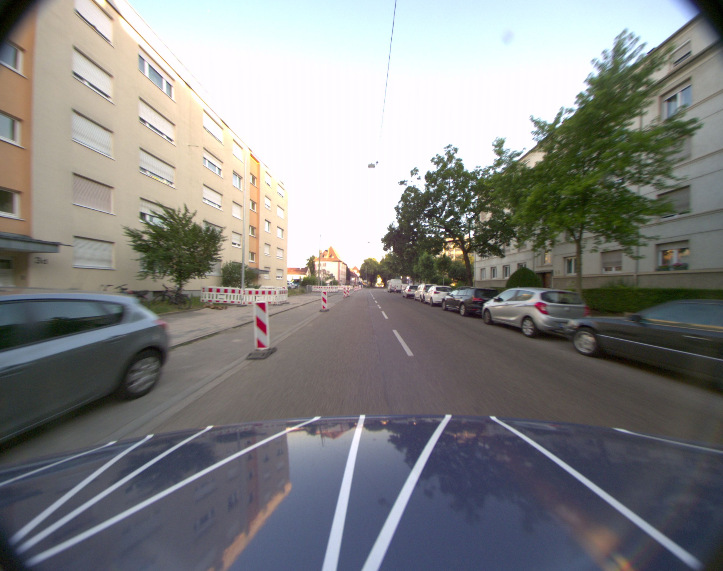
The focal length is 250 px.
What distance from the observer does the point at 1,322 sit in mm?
2300

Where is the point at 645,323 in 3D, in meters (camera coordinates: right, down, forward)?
(5.00, 0.62, 4.49)

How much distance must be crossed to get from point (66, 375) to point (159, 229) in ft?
44.5

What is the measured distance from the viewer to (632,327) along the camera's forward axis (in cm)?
457

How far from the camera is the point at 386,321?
10965 millimetres

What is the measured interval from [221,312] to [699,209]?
25814mm

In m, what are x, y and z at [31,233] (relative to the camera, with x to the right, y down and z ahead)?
(-12.76, -2.11, 9.78)

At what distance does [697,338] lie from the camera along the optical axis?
3765 millimetres

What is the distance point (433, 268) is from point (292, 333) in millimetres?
33503

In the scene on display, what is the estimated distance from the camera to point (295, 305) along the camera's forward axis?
718 inches

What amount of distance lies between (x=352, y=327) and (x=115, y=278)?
41.7 ft

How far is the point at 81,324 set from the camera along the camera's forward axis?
114 inches

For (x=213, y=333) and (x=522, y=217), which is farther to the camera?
(x=522, y=217)

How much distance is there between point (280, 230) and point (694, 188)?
35.8 meters

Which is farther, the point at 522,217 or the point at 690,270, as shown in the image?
the point at 690,270

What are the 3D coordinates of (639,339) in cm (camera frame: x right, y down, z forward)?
(479, 88, 439)

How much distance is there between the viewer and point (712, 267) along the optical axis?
13042 mm

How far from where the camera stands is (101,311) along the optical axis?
3.23 meters

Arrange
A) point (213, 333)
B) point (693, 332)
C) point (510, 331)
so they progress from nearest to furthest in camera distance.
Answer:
point (693, 332) → point (213, 333) → point (510, 331)

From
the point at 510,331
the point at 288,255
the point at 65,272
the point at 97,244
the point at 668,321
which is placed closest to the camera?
the point at 668,321

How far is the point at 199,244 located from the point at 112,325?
11579mm

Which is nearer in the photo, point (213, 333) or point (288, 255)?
point (213, 333)

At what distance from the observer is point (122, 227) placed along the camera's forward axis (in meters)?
13.2
